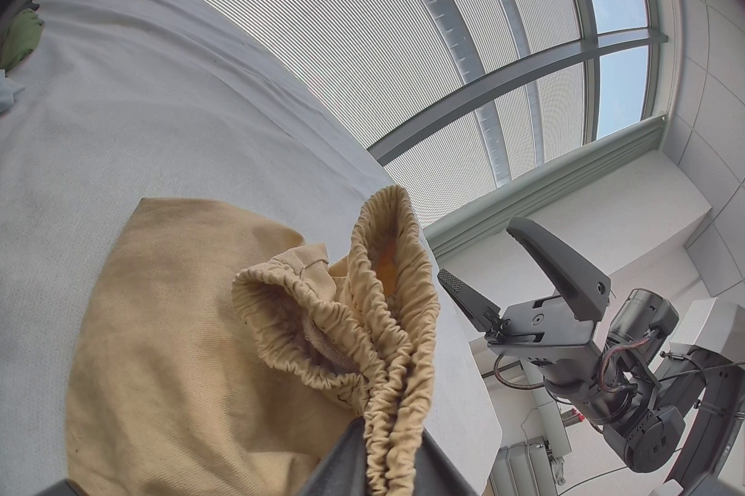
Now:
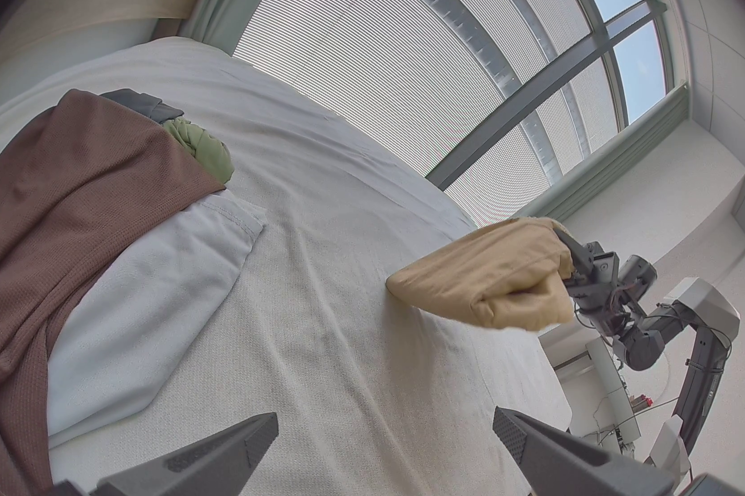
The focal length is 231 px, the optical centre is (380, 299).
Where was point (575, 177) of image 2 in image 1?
[522, 184]
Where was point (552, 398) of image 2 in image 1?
[480, 422]
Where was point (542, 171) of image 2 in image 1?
[490, 169]
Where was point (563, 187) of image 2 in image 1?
[510, 190]
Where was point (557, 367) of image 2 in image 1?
[486, 375]
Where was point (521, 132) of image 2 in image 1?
[474, 122]
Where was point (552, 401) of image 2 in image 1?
[480, 425]
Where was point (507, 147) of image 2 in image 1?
[457, 133]
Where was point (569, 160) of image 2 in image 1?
[521, 164]
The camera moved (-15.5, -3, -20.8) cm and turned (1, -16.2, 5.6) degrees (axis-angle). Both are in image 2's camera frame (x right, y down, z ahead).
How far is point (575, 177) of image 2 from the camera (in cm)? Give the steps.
Match in image 1: (522, 184)
Lens distortion: too large to triangulate
Depth by eye ≈ 131.2 cm
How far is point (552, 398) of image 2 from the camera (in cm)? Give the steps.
Match in image 1: (480, 422)
Lens distortion: too large to triangulate
Depth by eye ≈ 72.4 cm
